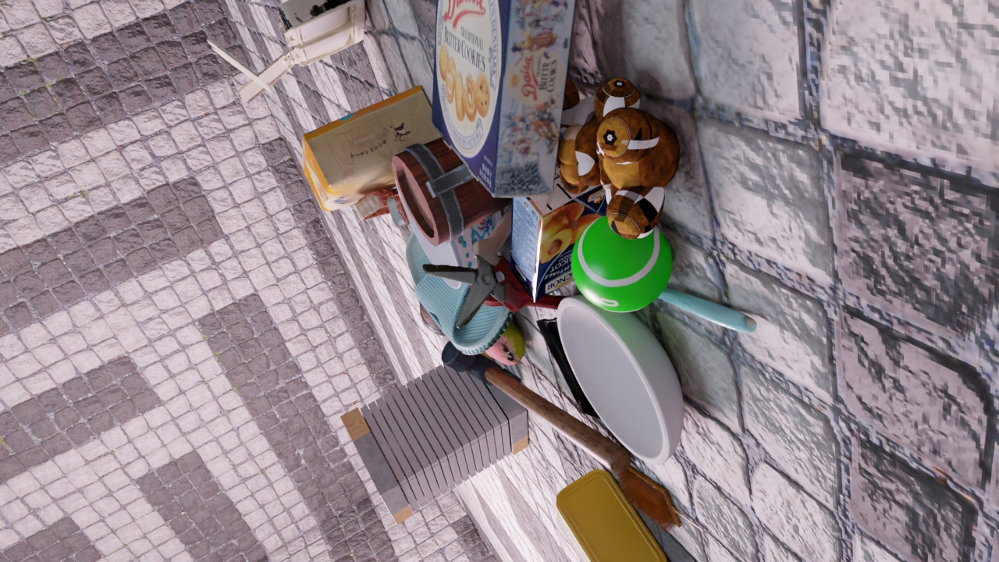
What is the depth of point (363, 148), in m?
0.830
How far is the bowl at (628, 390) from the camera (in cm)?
57.6
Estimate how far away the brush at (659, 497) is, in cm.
71.3
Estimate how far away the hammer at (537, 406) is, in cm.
86.9
